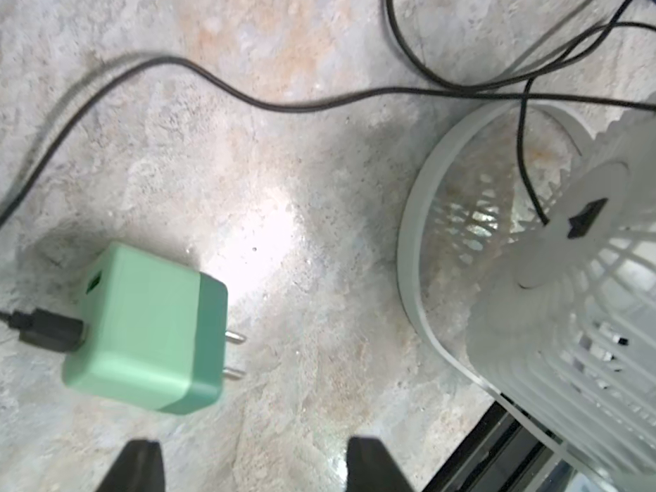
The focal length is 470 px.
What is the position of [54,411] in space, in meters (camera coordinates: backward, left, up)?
(-0.168, 0.101, -0.057)

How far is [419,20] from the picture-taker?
20.1cm

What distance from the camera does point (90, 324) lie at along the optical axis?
0.460 ft

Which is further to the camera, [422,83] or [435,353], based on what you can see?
[435,353]

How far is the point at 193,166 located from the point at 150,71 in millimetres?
35

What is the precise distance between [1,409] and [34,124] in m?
0.095

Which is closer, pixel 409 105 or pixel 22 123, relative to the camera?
pixel 22 123

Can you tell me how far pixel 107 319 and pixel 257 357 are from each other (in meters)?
0.083

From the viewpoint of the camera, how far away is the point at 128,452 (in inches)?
3.41

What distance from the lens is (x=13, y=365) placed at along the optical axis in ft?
0.511

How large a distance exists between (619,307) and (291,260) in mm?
110

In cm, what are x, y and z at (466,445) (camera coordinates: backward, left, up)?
(-29.4, -7.4, -10.3)

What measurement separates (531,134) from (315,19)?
0.131m

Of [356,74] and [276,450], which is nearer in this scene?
[356,74]

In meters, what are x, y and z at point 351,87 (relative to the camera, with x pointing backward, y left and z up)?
(-0.193, -0.009, 0.061)

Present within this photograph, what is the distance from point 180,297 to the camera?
15.3 centimetres

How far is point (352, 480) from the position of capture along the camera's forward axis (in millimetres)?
96

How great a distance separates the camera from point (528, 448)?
0.313m

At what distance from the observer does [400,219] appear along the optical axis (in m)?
0.225

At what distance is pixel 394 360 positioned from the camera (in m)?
0.248

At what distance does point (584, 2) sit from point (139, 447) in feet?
0.888

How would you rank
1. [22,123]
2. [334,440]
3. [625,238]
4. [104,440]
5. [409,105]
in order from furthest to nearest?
1. [334,440]
2. [409,105]
3. [104,440]
4. [625,238]
5. [22,123]

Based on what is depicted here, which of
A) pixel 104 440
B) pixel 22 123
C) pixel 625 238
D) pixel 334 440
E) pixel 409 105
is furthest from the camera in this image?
pixel 334 440
